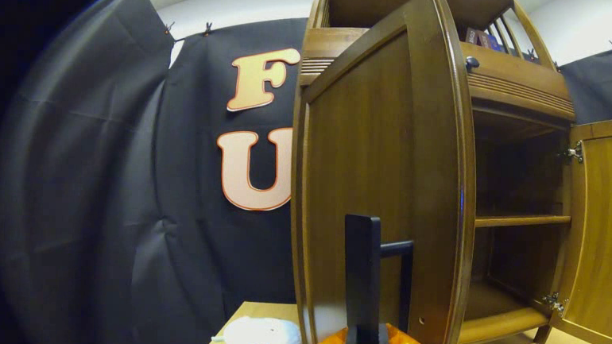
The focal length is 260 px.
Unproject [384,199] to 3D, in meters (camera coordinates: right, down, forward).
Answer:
(0.057, 0.022, 0.179)

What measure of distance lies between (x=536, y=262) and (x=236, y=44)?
4.610 feet

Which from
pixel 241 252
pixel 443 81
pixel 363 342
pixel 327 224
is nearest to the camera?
pixel 363 342

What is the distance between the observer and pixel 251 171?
2.902 feet

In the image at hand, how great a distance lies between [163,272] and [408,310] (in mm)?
908

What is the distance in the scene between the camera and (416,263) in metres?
0.13

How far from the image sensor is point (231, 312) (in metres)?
0.86

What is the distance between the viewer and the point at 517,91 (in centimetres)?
32.3

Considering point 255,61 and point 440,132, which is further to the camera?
point 255,61

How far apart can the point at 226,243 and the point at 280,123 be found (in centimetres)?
52.4

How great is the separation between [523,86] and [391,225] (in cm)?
44.0

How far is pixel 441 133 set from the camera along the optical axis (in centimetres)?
12.8

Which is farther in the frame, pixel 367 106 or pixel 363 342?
pixel 367 106

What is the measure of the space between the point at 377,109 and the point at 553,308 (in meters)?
0.58

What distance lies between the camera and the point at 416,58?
0.15 meters

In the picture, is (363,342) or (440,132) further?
(440,132)

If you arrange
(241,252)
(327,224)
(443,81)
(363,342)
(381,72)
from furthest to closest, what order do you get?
(241,252)
(327,224)
(381,72)
(443,81)
(363,342)

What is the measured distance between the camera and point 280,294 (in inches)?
33.12

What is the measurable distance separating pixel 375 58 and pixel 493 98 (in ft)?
0.90

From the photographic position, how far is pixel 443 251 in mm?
115

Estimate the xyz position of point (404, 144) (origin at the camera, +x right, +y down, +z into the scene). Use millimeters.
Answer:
(65, -23, 162)

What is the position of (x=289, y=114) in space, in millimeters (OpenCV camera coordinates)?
(-64, -234, 899)

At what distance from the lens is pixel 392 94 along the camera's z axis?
0.591ft
